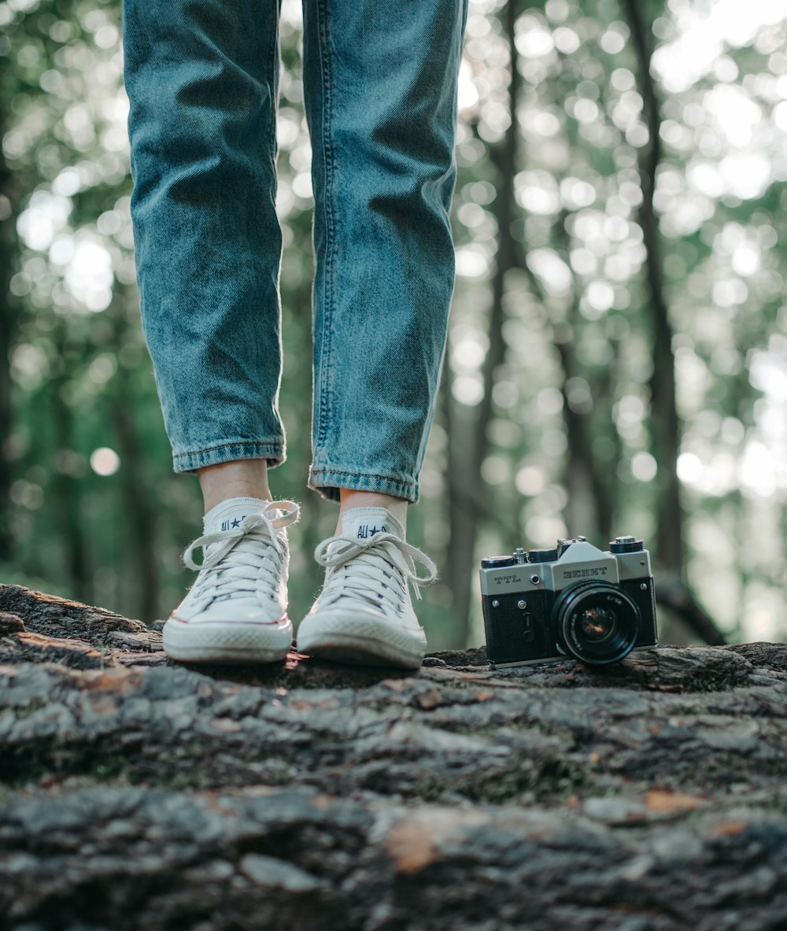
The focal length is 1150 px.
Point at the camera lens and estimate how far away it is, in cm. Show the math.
Position in the image: (596, 622)
Opposite edges: (557, 599), (633, 645)
Size in the image = √((633 − 557)² + (645 − 599)²) = 89 px
Real size ≈ 7.0 cm
Depth = focal length × real size ÷ size in the image = 1150 × 7.0 ÷ 89 = 90.4 cm
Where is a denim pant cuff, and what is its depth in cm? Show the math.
Position in the image: (230, 454)
Opposite edges: (172, 461), (284, 448)
Size in the image = √((284 − 172)² + (461 − 448)²) = 113 px
Real size ≈ 8.7 cm
Depth = focal length × real size ÷ size in the image = 1150 × 8.7 ÷ 113 = 88.5 cm
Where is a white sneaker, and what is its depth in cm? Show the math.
Position in the image: (238, 588)
Opposite edges: (215, 662), (262, 502)
Size in the image = √((262 − 215)² + (662 − 502)²) = 167 px
Real size ≈ 12.3 cm
Depth = focal length × real size ÷ size in the image = 1150 × 12.3 ÷ 167 = 84.7 cm
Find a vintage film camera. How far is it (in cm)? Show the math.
Position in the image: (568, 604)
Opposite edges: (484, 613), (652, 592)
Size in the image = √((652 − 484)² + (613 − 592)²) = 169 px
Real size ≈ 13.7 cm
Depth = focal length × real size ÷ size in the image = 1150 × 13.7 ÷ 169 = 93.2 cm
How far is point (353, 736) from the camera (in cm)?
76.3
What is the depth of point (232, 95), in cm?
89.1
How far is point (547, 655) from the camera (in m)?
0.940
